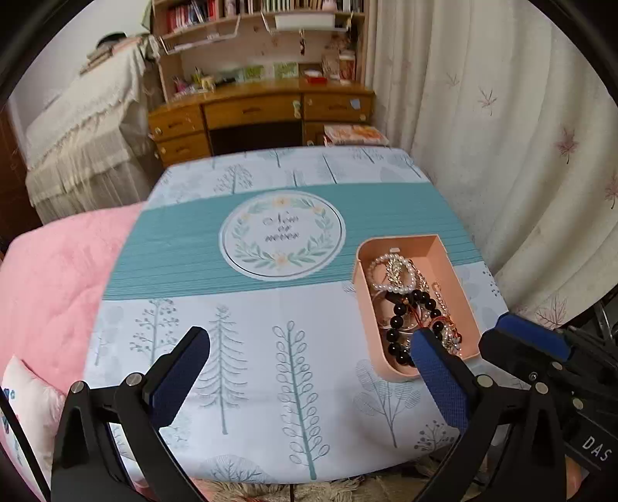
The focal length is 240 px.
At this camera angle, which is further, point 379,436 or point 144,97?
point 144,97

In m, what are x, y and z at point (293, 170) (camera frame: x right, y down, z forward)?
(-0.031, -0.203, 0.498)

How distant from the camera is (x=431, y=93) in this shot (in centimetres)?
50.1

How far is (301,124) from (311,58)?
0.63 metres

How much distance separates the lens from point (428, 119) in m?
0.57

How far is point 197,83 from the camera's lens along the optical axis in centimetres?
108.2

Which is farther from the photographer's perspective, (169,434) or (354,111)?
(354,111)

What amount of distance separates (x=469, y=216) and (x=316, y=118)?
0.87 metres

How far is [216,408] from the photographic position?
0.698ft

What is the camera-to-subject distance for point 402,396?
220 mm

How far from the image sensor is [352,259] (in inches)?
13.40

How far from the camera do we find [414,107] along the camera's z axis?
65.7cm

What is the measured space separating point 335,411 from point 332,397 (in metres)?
0.02

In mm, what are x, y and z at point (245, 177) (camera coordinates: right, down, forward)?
(-137, -186, 486)

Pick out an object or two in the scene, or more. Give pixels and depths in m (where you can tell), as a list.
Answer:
- pearl bracelet (390,288)
- wooden desk (262,112): 0.977 m
- printed table (270,366): 0.247 m
- pink blanket (50,278)
- curtain (521,135)
- pink tray (439,248): 0.296 m

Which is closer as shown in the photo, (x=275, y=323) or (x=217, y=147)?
(x=275, y=323)

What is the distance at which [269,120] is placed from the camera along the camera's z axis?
3.334 ft

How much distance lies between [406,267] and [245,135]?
112.3 cm
